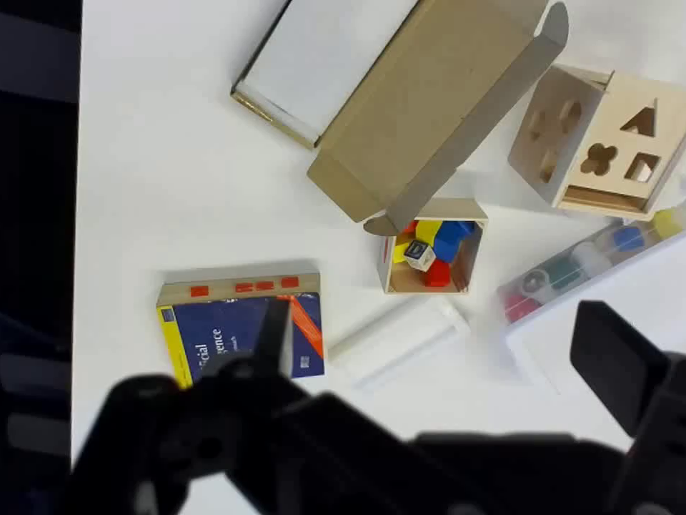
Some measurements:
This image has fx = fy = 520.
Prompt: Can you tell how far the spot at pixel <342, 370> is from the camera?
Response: Approximately 92.8 cm

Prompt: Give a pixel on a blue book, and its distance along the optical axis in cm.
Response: <227, 328>, 80.6 cm

